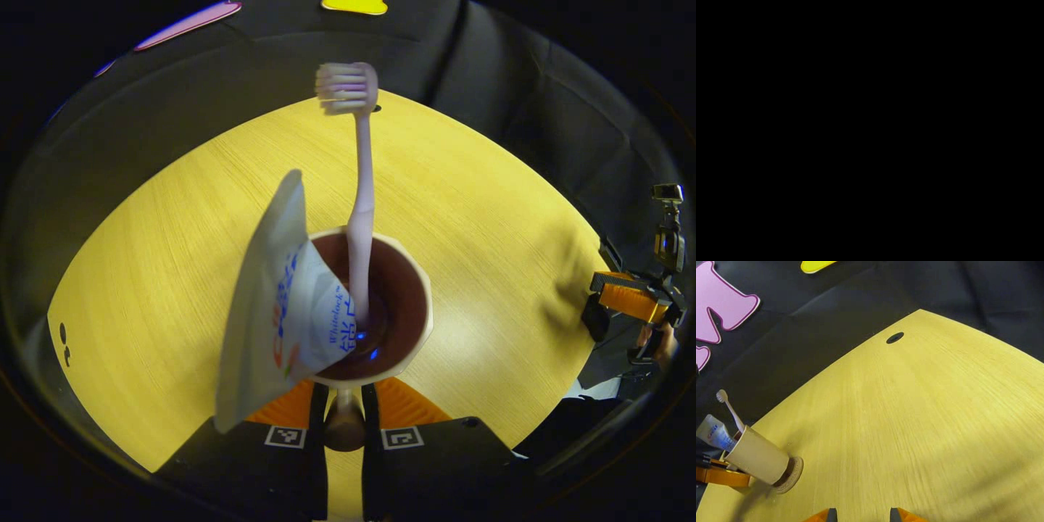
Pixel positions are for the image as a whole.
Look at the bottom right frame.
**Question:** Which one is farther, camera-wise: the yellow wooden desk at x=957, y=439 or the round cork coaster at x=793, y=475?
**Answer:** The round cork coaster is farther.

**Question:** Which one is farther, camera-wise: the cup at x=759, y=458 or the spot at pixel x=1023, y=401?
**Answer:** The cup at x=759, y=458 is farther.

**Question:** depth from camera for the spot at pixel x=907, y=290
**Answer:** About 60.1 centimetres.

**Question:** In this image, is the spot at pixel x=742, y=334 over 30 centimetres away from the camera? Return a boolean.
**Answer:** true

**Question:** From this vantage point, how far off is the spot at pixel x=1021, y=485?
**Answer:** I'd estimate 12.6 centimetres.

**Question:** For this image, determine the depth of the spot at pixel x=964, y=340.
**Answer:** Roughly 34.4 centimetres from the viewpoint.

